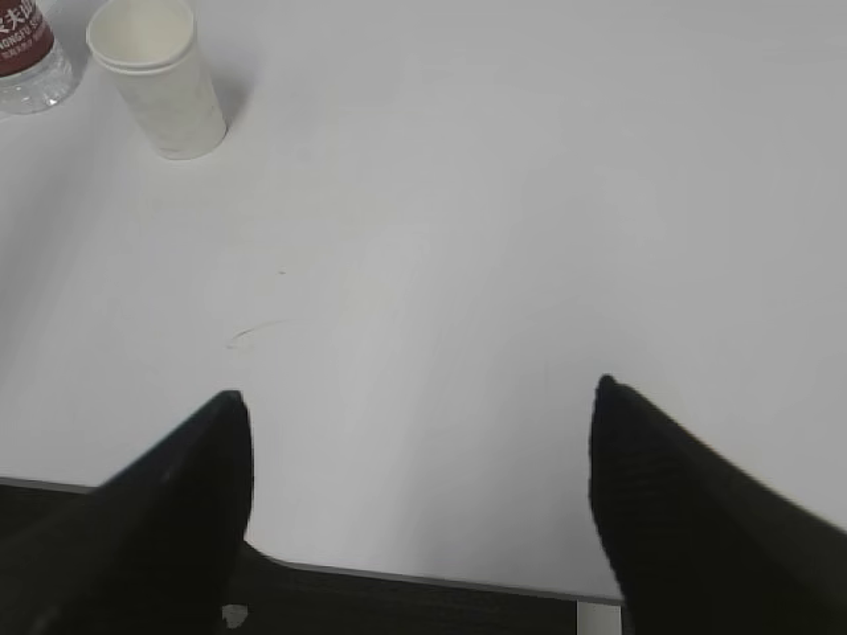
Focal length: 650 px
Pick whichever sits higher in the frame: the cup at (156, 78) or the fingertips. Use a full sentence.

The cup at (156, 78) is higher in the frame.

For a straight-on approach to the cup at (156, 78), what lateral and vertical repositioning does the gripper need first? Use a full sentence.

The alignment correction needed for the cup at (156, 78) in the gripper frame is 15.2 cm to the left and 2.8 cm up.

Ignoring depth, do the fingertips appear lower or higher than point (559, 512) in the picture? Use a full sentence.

In the picture, the fingertips appear higher than point (559, 512).

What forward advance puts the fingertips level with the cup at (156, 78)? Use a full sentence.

Depth-wise, along the approach, the cup at (156, 78) lies in front of the fingers by 31.5 cm.

